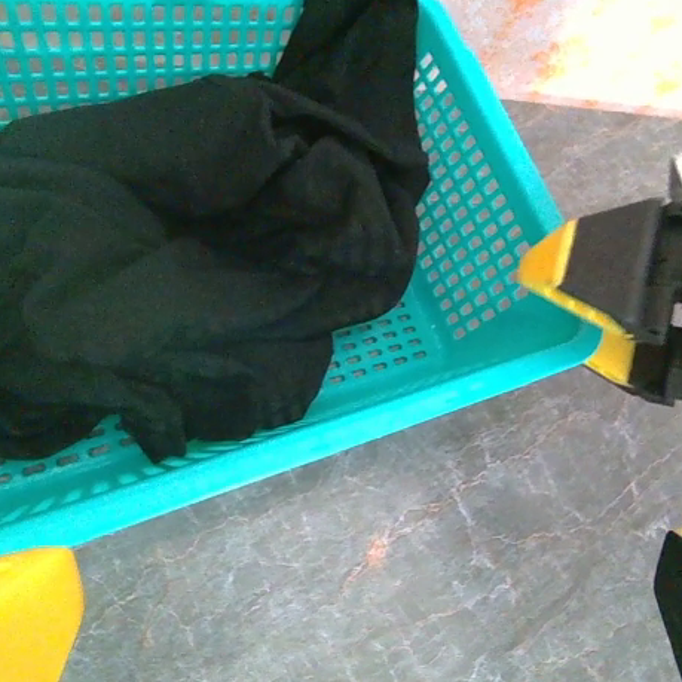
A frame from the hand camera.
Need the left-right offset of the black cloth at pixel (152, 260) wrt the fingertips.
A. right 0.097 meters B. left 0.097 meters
B. left 0.097 meters
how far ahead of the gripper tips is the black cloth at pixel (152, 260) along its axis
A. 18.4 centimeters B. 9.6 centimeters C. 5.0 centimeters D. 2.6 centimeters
A. 18.4 centimeters
